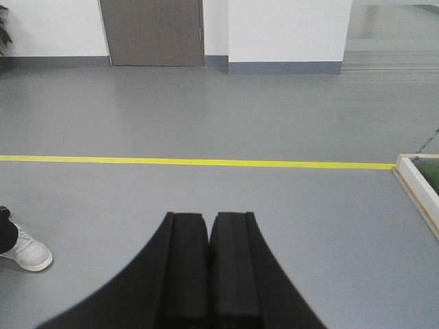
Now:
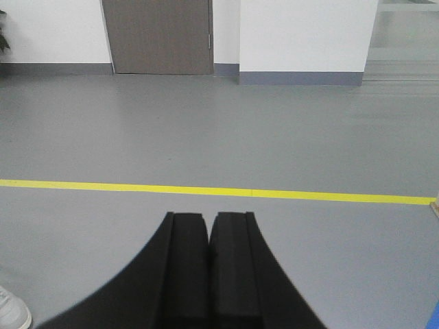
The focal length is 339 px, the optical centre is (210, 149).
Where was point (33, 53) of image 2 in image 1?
[34, 47]
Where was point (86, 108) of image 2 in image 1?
[87, 96]
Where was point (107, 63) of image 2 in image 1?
[104, 56]
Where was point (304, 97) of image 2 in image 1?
[288, 85]
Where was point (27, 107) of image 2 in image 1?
[31, 96]
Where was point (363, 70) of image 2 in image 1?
[341, 60]
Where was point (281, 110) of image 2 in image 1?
[267, 96]
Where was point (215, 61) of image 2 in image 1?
[206, 53]
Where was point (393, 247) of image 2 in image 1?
[357, 201]
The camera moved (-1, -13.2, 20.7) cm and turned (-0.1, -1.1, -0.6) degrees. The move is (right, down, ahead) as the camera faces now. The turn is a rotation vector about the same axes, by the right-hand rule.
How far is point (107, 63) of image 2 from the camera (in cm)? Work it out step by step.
Same point in image 1: (104, 56)
Lens distortion: small
Without the rotation = (104, 56) rotated by (0.1, 1.1, 0.6) degrees = (112, 55)
Parallax in y = 55 - 63 = -8 px, too small to triangulate
Depth by eye: about 303.8 cm
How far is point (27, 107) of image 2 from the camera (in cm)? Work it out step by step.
Same point in image 1: (31, 96)
Lens distortion: small
Without the rotation = (31, 96) rotated by (0.1, 1.1, 0.6) degrees = (40, 94)
Parallax in x = 40 - 27 = 13 px
Pixels from centre = 40 - 210 = -170 px
Depth = (focal length * move right - pixels from centre * move ahead) / parallax = (339 * (-1) - (-170) * 20.7) / 13 = (-339 - (-3519)) / 13 = 3180 / 13 = 244.6 cm
